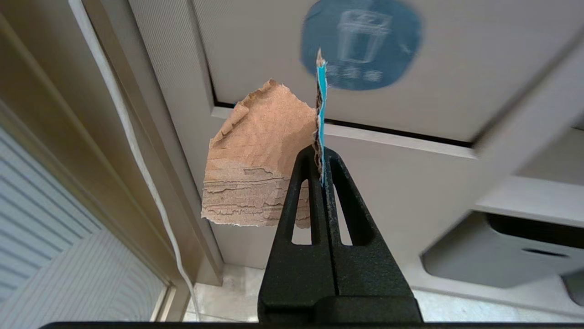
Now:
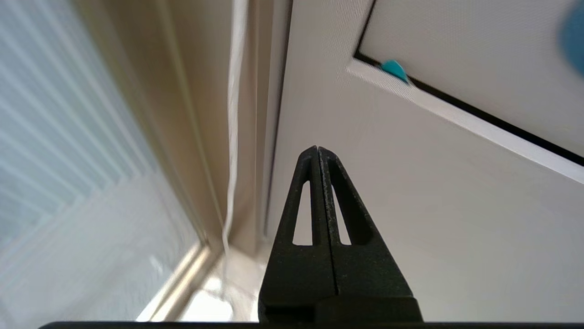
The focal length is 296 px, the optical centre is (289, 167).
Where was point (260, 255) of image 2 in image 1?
[226, 283]
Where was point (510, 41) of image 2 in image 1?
[289, 77]
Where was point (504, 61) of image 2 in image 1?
[294, 86]
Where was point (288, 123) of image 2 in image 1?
[195, 161]
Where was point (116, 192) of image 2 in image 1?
[71, 256]
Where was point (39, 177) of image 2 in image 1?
[6, 257]
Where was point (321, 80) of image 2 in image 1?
[201, 125]
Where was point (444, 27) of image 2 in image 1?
[253, 77]
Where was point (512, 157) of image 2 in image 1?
[334, 138]
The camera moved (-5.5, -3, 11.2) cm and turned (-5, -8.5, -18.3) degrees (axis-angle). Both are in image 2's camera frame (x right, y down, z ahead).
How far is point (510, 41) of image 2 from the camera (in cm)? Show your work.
Same point in image 1: (289, 77)
Lens distortion: too large to triangulate
Estimated depth ≈ 17.1 cm
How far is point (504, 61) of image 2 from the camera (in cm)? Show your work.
Same point in image 1: (294, 86)
Lens distortion: too large to triangulate
Estimated depth ≈ 18.1 cm
